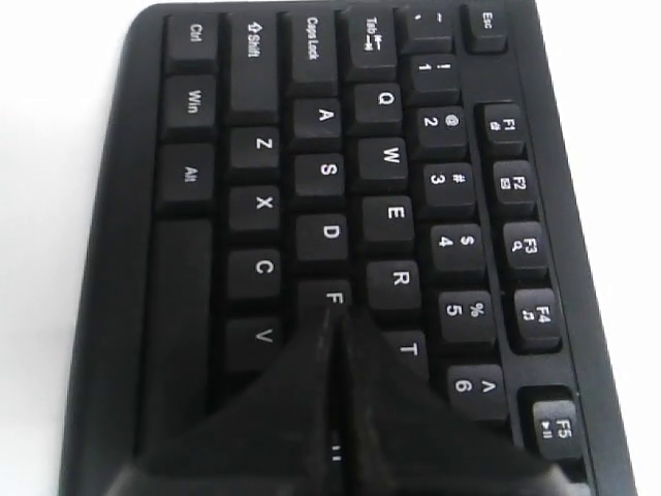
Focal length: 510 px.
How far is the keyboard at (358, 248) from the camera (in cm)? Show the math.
Physical span: about 14.3 cm
Opposite edges: (89, 248), (584, 248)
Span in pixels = 584 - 89 = 495 px
Distance from the camera = focal length * physical span / span in pixels = 510 * 14.3 / 495 = 14.7 cm
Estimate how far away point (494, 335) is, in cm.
13.5
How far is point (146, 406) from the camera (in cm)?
13.1
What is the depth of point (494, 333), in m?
0.136
